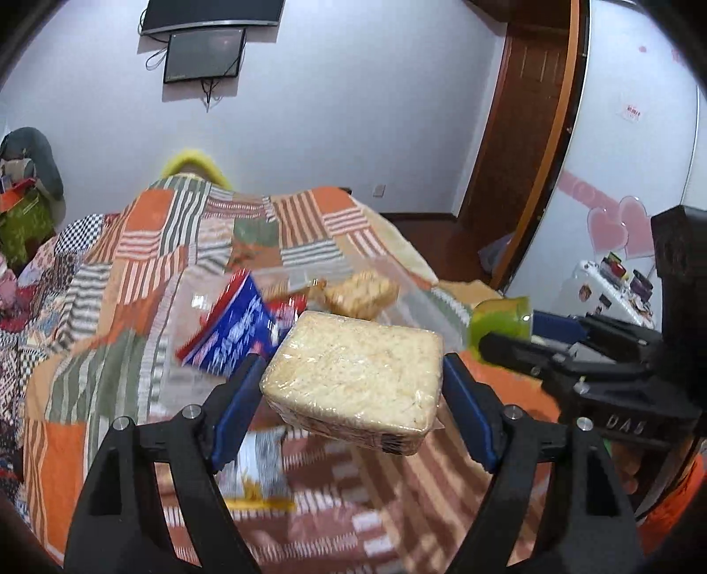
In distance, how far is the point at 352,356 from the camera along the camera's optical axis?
0.359 ft

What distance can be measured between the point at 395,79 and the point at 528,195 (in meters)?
1.22

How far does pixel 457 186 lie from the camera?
2201 millimetres

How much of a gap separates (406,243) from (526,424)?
611 mm

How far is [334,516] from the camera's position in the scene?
0.15 metres

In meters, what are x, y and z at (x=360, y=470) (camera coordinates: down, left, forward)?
(0.152, -0.004, 0.187)

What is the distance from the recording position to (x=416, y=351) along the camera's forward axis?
111 mm

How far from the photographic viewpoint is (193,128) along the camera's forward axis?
3.504 feet

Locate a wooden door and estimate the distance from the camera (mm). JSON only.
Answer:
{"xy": [522, 133], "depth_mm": 1498}

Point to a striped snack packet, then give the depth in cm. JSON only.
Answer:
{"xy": [252, 473], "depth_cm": 15.6}

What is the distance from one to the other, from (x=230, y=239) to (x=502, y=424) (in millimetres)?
560

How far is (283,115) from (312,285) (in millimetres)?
1418

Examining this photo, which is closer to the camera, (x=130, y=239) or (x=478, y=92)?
(x=130, y=239)

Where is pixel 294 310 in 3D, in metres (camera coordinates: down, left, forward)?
(0.023, 0.055, 0.244)

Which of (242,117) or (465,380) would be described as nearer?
(465,380)

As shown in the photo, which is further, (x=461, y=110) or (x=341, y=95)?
(x=461, y=110)

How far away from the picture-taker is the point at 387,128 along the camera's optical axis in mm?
1585

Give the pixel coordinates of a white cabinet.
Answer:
(610, 287)

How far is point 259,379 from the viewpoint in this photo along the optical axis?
0.10 metres

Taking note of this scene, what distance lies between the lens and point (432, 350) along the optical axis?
0.366 ft
